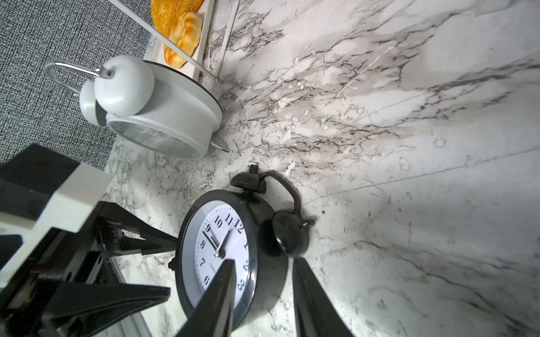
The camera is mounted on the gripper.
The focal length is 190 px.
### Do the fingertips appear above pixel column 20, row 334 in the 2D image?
Yes.

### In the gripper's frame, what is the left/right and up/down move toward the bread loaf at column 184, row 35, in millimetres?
To line the gripper up with the bread loaf at column 184, row 35 in its own frame, it should move 148 millimetres to the left and 129 millimetres up.

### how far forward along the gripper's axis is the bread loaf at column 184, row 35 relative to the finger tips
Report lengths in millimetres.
Something like 344 millimetres.

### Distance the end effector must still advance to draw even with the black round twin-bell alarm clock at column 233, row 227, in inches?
That'd be 2.4 inches.

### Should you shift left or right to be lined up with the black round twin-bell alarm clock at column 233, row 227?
Left for the black round twin-bell alarm clock at column 233, row 227.

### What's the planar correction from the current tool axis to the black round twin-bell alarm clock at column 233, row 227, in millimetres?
To center the black round twin-bell alarm clock at column 233, row 227 on the tool axis, the gripper moves 27 millimetres to the left and 33 millimetres down.

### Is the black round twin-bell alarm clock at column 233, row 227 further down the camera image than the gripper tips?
No.

